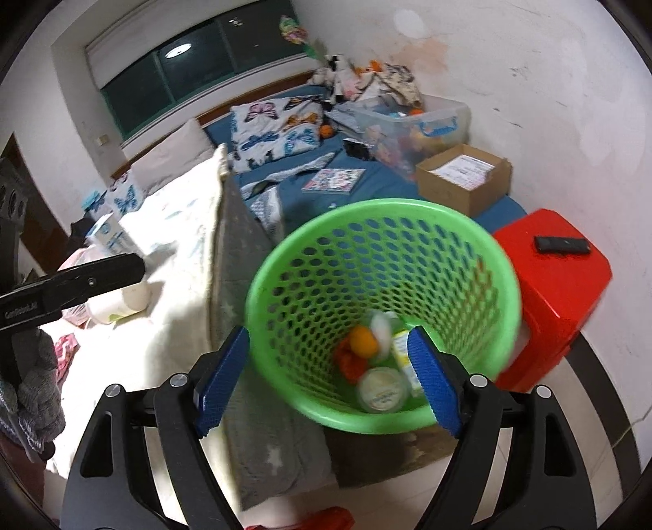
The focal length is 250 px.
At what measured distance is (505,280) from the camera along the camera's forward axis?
187 mm

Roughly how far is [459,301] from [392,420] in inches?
8.28

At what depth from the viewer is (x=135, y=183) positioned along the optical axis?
130.7 centimetres

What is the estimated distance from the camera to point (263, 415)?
0.629 feet

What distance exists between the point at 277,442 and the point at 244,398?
0.059 meters

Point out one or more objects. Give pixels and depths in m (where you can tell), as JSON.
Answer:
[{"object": "round lid", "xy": [383, 389], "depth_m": 0.315}, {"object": "red stool", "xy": [558, 281]}, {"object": "black remote", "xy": [562, 245]}, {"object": "orange ball", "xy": [362, 341], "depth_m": 0.387}, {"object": "carton", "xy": [109, 234]}, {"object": "basket", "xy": [383, 314], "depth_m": 0.412}]

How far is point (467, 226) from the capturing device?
0.805 feet

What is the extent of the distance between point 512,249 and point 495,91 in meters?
0.510

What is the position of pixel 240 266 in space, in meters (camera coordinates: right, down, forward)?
(-0.125, 0.004, 0.345)

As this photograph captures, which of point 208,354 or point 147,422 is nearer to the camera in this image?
point 147,422

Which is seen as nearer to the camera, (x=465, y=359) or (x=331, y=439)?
(x=465, y=359)

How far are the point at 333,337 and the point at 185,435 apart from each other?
1.201 ft

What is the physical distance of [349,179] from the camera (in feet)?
2.966

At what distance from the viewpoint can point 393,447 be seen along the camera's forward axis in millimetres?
298

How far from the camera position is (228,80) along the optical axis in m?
1.700

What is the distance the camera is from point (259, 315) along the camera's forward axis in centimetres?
24.7

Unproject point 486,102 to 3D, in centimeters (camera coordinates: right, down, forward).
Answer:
(49.7, -50.4, 55.1)

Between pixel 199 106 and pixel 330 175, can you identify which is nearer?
pixel 330 175
